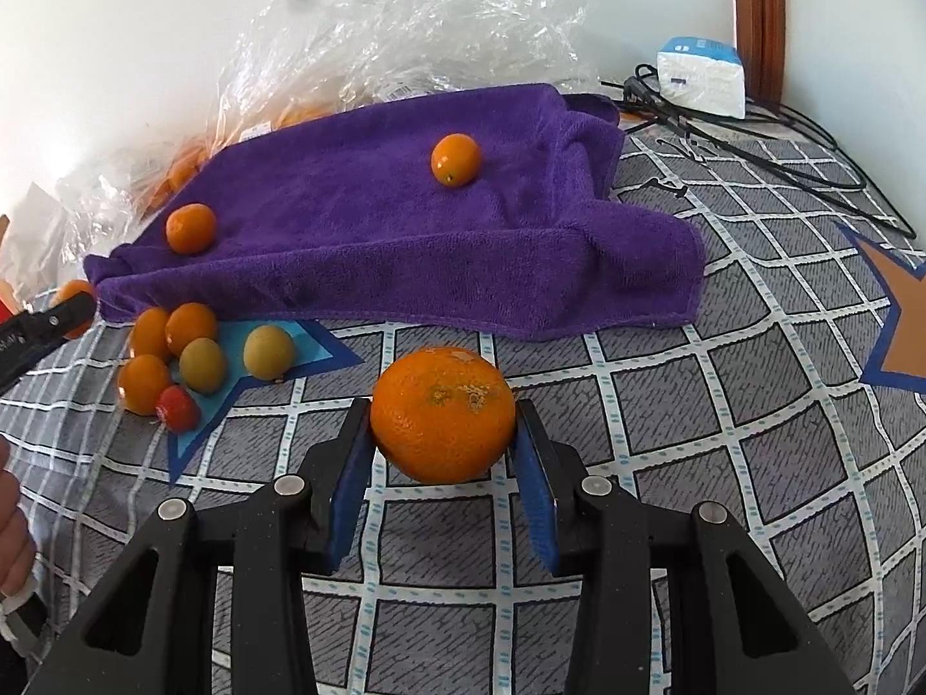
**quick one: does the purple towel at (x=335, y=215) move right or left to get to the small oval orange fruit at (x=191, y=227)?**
Left.

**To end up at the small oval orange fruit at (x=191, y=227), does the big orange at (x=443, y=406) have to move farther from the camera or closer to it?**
Farther.

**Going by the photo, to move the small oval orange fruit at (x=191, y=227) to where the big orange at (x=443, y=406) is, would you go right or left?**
Right.

